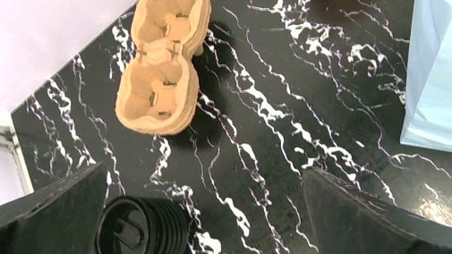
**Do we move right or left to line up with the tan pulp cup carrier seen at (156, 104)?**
Left.

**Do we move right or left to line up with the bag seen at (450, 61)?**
Right.

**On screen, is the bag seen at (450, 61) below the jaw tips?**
No.

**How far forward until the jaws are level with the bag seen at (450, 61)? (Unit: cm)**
7.1 centimeters.

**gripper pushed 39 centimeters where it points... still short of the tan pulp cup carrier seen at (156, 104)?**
No.

